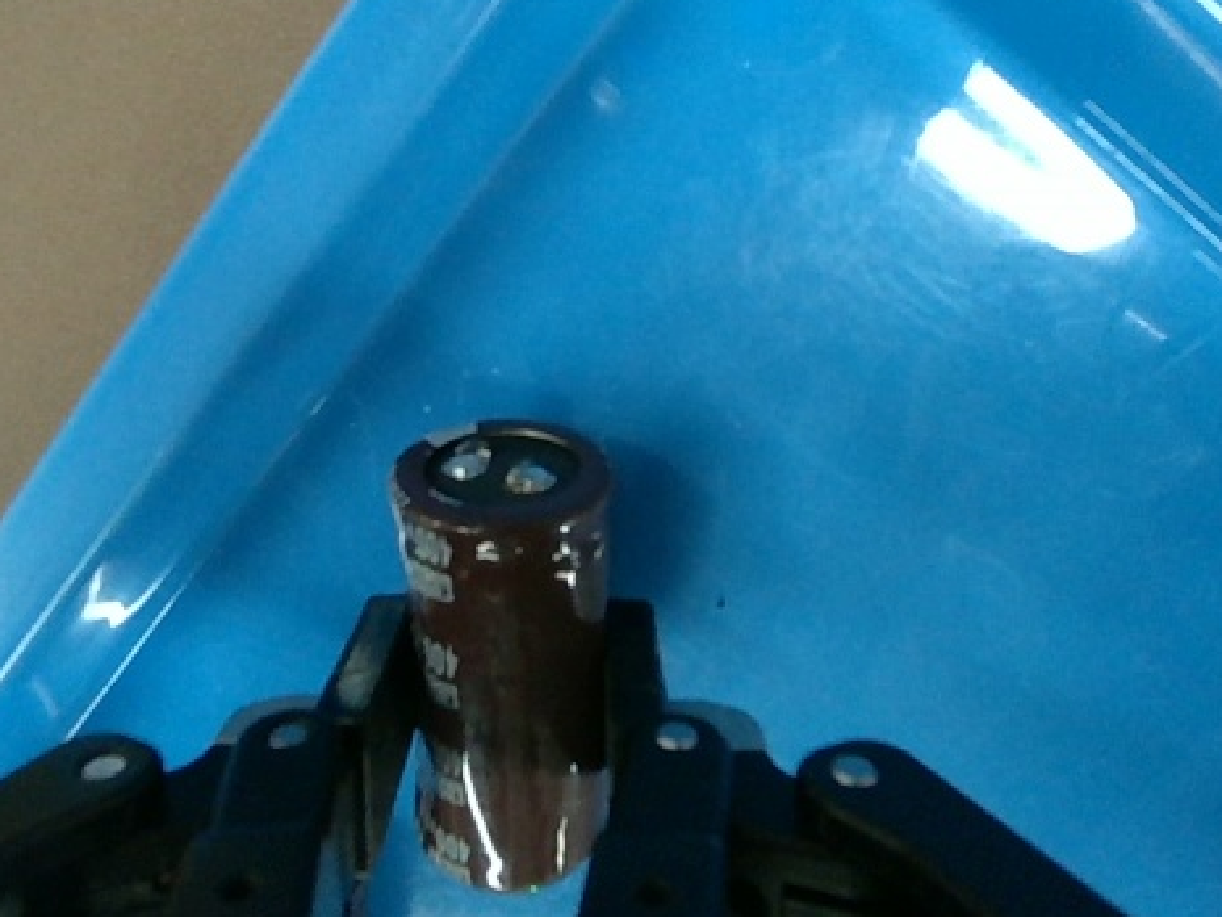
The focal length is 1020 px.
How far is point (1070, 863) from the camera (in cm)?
17.0
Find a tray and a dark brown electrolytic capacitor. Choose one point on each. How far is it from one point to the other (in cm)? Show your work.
Tray: at (839, 111), depth ≈ 13.8 cm
Dark brown electrolytic capacitor: at (500, 500), depth ≈ 13.2 cm
Difference in the image plane ≈ 6.9 cm
Depth difference = 13.8 − 13.2 = 0.6 cm
Distance = √(difference in the image plane² + depth difference²) = √(6.9² + 0.6²) = 6.9 cm
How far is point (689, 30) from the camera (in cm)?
13.6
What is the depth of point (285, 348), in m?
0.134
